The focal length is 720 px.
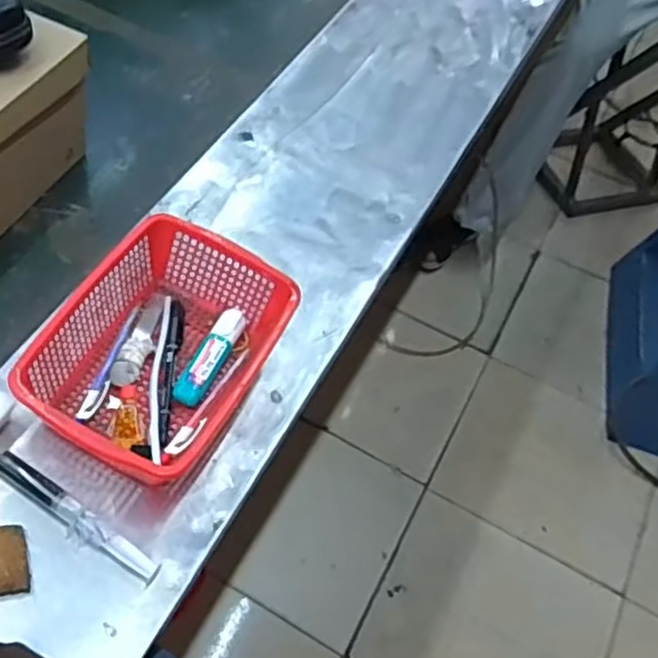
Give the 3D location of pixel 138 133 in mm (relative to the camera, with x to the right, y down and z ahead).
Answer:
(-218, -216, 809)

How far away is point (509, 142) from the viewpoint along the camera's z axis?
176.9cm

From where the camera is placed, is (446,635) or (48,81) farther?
(446,635)

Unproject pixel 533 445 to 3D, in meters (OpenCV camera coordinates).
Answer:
(0.408, 0.257, 1.644)

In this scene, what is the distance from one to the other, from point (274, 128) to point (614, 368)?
121.1 cm

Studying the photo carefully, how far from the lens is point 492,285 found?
6.056ft

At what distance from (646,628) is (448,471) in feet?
1.442

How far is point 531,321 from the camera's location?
1.838 m

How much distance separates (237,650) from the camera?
119.7 cm

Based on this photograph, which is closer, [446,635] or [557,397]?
[446,635]

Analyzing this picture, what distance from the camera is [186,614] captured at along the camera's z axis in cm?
119.0

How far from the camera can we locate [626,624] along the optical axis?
1.446 metres

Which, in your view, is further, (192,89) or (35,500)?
(192,89)

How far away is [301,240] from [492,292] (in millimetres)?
1163

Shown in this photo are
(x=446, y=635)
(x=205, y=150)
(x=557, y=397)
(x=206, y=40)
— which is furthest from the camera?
(x=557, y=397)

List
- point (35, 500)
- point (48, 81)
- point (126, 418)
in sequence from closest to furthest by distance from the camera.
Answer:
point (35, 500) < point (126, 418) < point (48, 81)

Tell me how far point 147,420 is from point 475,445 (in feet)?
3.766

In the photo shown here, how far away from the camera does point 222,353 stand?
2.003 feet

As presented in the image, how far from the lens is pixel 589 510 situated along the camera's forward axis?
1.581 meters

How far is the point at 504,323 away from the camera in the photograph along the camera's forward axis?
182.3cm

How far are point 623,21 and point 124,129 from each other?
3.899 feet

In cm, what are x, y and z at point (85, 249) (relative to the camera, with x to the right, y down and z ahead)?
(-24.1, -7.7, 68.8)

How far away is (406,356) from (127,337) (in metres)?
1.136
